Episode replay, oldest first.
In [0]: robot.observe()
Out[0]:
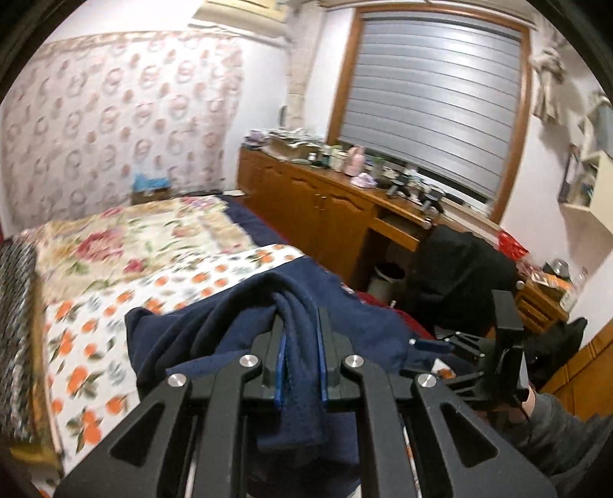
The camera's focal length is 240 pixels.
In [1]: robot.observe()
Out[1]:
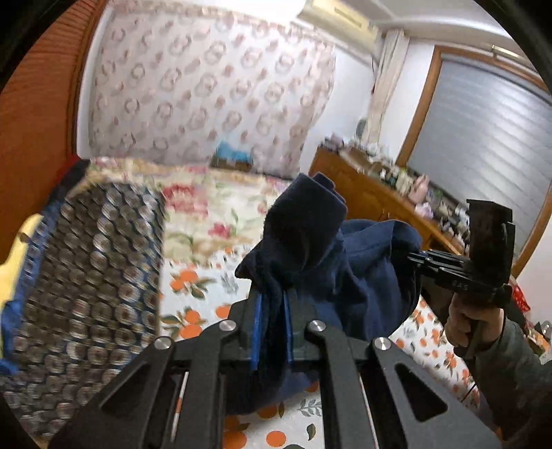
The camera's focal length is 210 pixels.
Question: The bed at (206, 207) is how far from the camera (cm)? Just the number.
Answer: 93

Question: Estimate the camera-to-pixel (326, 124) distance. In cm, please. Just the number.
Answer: 201

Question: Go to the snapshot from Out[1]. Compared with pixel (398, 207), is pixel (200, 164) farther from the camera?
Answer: Yes.

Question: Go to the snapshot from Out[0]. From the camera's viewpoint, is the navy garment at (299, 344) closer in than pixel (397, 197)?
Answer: Yes.

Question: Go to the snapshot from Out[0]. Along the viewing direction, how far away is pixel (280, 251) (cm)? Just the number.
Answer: 51

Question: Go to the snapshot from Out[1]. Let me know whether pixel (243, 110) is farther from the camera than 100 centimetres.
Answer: Yes.

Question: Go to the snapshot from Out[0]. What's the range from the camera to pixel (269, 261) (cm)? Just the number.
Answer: 47

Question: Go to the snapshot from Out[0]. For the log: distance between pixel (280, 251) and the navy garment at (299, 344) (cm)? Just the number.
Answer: 42

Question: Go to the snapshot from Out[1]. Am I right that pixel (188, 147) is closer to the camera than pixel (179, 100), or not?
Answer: No.

